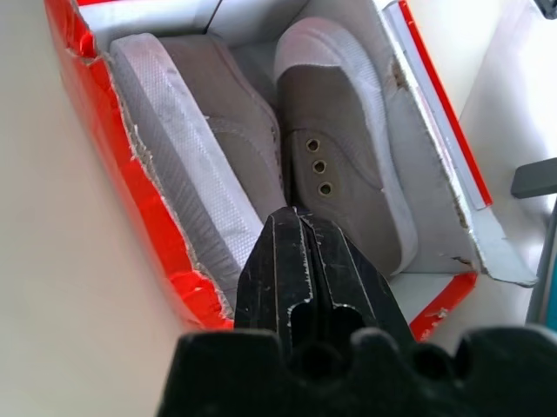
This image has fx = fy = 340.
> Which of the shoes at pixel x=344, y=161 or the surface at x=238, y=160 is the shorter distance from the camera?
surface at x=238, y=160
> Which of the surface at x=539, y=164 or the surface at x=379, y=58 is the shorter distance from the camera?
surface at x=379, y=58
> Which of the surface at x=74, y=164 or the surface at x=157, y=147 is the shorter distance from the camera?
surface at x=157, y=147
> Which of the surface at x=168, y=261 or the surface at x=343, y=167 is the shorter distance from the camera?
surface at x=168, y=261
